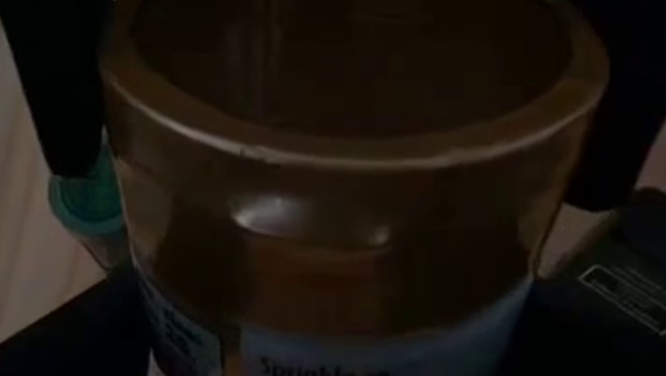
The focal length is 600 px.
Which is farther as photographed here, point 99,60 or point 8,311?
point 8,311

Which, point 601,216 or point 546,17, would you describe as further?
point 601,216

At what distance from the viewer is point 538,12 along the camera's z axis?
0.081m

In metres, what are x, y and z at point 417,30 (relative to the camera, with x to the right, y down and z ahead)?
(0.013, -0.024, 0.095)

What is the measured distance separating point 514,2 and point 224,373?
61 millimetres

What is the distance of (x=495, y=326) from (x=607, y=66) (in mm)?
32

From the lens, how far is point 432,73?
95 millimetres

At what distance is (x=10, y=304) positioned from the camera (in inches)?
12.30

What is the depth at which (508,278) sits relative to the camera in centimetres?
6.9

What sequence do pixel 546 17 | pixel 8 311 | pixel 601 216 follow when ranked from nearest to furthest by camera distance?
pixel 546 17
pixel 8 311
pixel 601 216

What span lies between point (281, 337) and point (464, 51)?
0.051 m

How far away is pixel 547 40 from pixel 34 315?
12.25 inches

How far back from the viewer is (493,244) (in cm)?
6.4

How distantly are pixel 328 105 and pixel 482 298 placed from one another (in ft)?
0.155

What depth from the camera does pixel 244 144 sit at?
54 millimetres

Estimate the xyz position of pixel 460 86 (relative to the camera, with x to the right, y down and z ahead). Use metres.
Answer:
(0.019, -0.015, 0.093)

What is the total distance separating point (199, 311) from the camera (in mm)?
68

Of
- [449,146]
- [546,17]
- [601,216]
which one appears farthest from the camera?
[601,216]

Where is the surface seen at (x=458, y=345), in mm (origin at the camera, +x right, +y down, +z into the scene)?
(14, 18, 71)

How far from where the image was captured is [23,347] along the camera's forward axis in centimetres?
6.7

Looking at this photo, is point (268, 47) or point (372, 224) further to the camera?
point (268, 47)

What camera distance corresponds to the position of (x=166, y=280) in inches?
2.72
